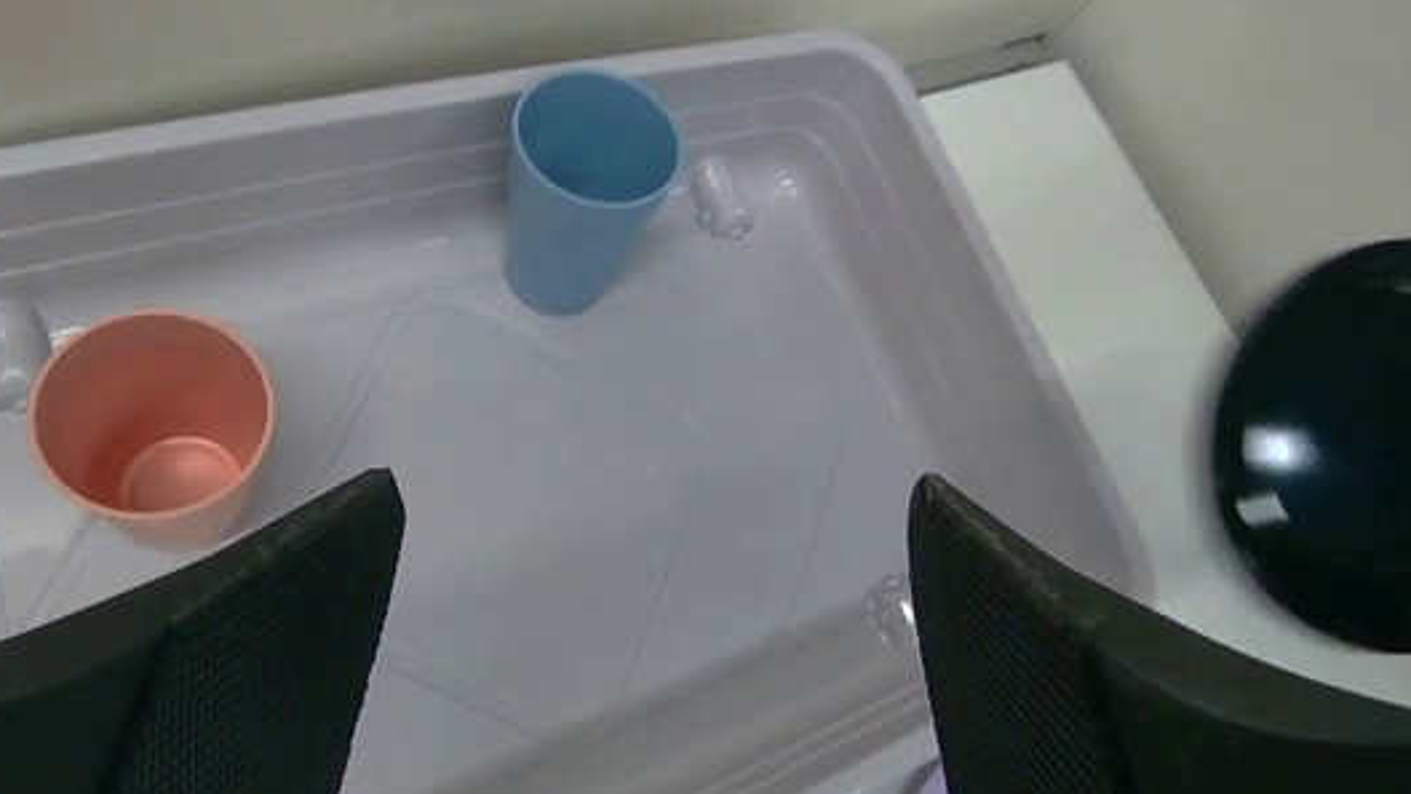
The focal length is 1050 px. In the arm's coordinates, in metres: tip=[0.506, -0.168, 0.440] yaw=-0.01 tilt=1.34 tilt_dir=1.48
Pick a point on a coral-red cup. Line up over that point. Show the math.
Coral-red cup: at (150, 405)
Where the gripper would land: (393, 754)
Offset right in the picture ~ -0.130 m
Offset up in the picture ~ 0.142 m
Picture right, in the arm's axes = (cos(yaw), sin(yaw)) = (cos(-0.01), sin(-0.01)) = (1.000, -0.010)
Picture up, in the arm's axes = (-sin(yaw), cos(yaw)) = (0.010, 1.000)
Move = offset right * picture right + offset up * picture up = -0.130 * (1.000, -0.010) + 0.142 * (0.010, 1.000) = (-0.129, 0.143) m
New position = tip + move = (0.506, -0.168) + (-0.129, 0.143) = (0.377, -0.025) m
Length of the move = sqrt((-0.129)**2 + 0.143**2) = 0.193 m
Lined up before the move (within 0.02 m)? 0.193 >= 0.02, so no
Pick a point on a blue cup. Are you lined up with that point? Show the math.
Blue cup: at (597, 145)
Where the gripper would land: (393, 754)
Offset right in the picture ~ 0.062 m
Offset up in the picture ~ 0.305 m
Picture right, in the arm's axes = (cos(yaw), sin(yaw)) = (cos(-0.01), sin(-0.01)) = (1.000, -0.010)
Picture up, in the arm's axes = (-sin(yaw), cos(yaw)) = (0.010, 1.000)
Move = offset right * picture right + offset up * picture up = 0.062 * (1.000, -0.010) + 0.305 * (0.010, 1.000) = (0.065, 0.304) m
New position = tip + move = (0.506, -0.168) + (0.065, 0.304) = (0.571, 0.136) m
Length of the move = sqrt(0.065**2 + 0.304**2) = 0.311 m
Lined up (within 0.02 m)? 0.311 >= 0.02, so no
